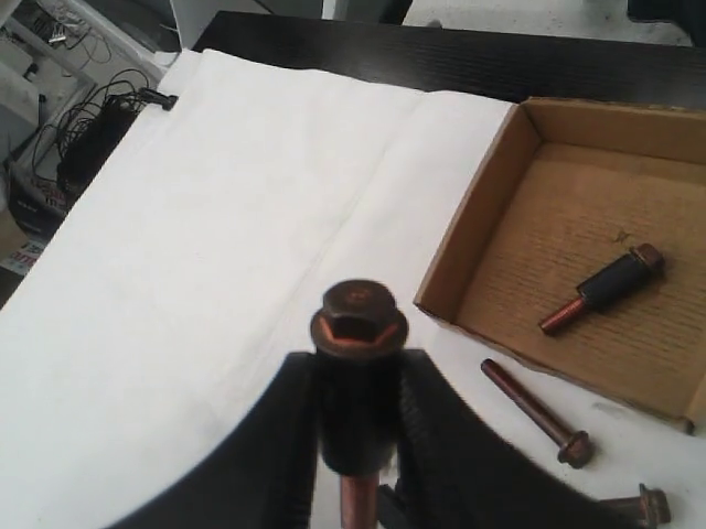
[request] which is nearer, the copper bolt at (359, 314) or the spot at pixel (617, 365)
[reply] The copper bolt at (359, 314).
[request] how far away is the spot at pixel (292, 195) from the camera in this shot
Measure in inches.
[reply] 19.2in.
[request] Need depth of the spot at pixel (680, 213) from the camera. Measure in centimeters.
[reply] 30.8cm.
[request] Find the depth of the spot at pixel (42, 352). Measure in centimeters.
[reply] 58.5cm.
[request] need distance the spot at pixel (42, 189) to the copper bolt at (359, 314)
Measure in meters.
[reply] 2.092m.
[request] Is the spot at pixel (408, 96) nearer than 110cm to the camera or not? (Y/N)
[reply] Y.
